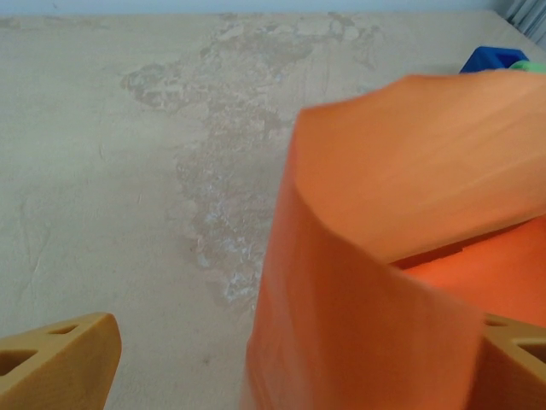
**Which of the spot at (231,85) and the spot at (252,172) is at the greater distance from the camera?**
the spot at (231,85)

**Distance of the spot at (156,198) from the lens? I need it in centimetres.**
about 28.1 cm

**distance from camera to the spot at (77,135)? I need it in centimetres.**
about 30.8 cm

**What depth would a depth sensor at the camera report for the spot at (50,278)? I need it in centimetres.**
about 23.2 cm

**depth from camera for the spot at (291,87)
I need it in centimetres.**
about 39.4 cm

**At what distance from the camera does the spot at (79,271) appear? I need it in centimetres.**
about 23.7 cm

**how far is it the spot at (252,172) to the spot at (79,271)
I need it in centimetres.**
about 16.1 cm

